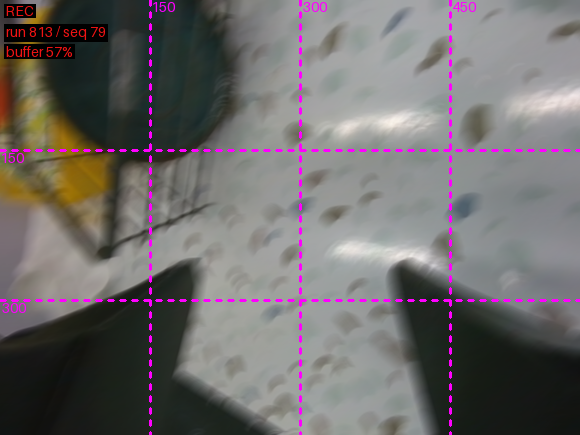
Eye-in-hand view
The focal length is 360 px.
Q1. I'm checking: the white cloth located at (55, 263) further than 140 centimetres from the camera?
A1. no

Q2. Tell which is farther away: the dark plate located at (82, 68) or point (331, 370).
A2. point (331, 370)

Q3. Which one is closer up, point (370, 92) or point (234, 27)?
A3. point (370, 92)

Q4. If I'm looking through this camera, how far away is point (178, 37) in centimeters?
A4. around 27.1 centimetres

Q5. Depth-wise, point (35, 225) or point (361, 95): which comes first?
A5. point (361, 95)

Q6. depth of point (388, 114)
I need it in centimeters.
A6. around 22.4 centimetres

